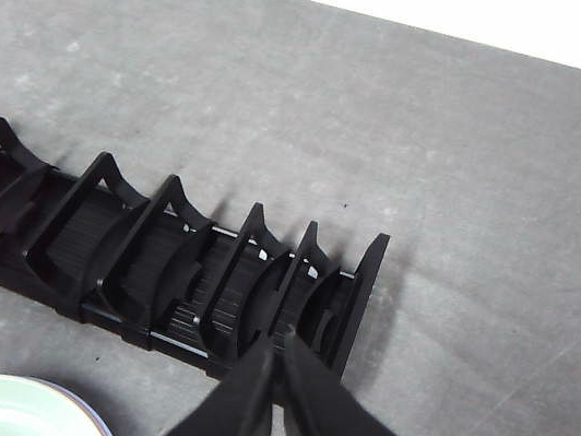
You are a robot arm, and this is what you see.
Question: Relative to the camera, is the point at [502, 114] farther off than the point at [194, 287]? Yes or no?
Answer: yes

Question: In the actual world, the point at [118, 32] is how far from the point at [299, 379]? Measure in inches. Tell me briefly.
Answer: 23.6 in

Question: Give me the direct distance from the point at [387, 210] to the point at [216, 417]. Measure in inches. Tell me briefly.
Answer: Around 15.2 in, point to point.

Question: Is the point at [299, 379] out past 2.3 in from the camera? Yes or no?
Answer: yes

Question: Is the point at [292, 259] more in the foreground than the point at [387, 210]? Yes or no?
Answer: yes

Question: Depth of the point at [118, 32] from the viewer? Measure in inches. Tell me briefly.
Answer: 23.4 in.

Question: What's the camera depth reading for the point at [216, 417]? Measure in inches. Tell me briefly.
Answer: Depth: 3.2 in.

